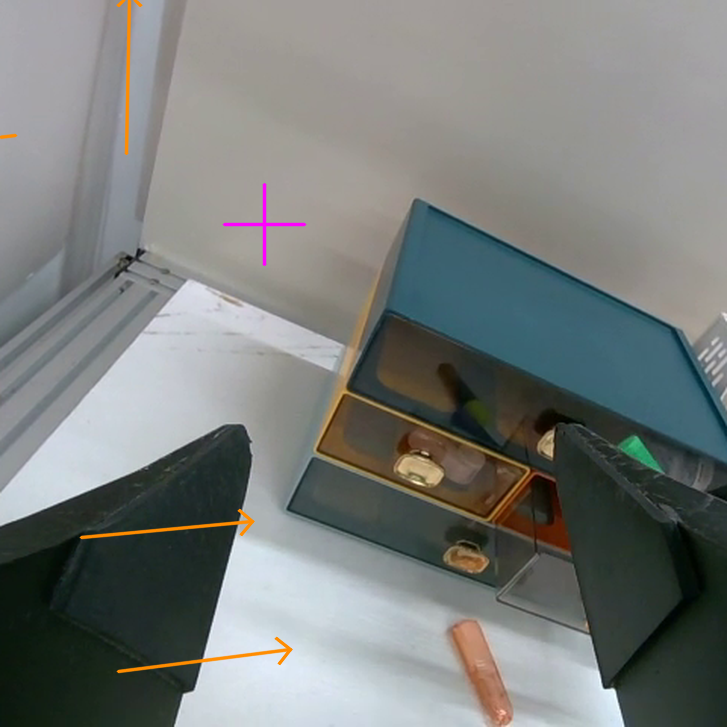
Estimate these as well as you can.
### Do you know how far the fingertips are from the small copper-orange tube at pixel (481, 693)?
40.4cm from the fingertips.

